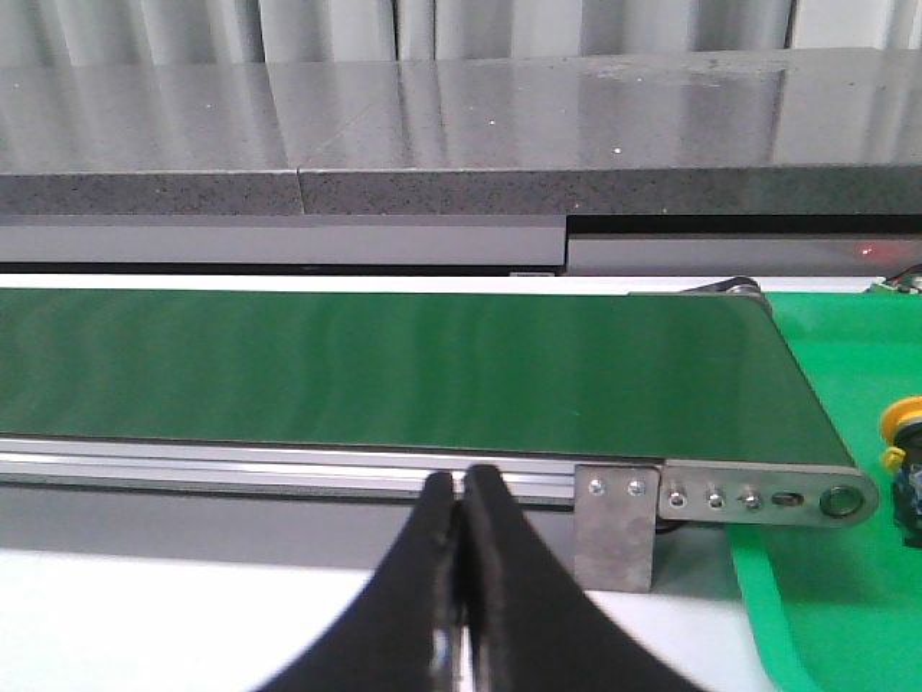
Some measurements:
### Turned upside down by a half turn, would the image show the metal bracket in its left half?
Yes

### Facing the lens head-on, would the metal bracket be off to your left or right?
Left

